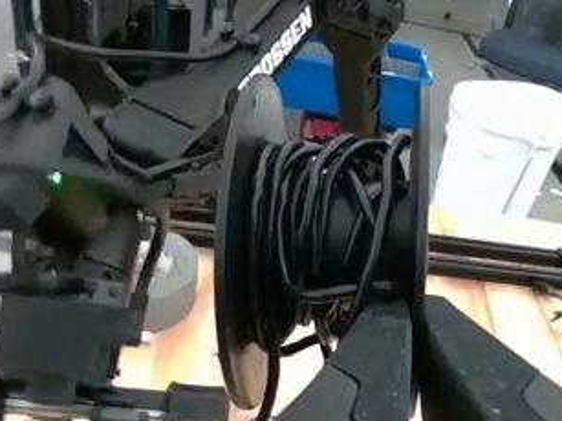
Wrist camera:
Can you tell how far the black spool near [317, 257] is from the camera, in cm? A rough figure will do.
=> 12
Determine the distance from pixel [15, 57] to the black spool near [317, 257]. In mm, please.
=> 3258
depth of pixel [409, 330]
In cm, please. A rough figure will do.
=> 9
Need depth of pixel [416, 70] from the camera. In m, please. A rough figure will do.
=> 2.18
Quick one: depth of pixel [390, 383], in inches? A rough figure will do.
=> 3
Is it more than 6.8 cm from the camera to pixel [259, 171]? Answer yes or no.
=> Yes.
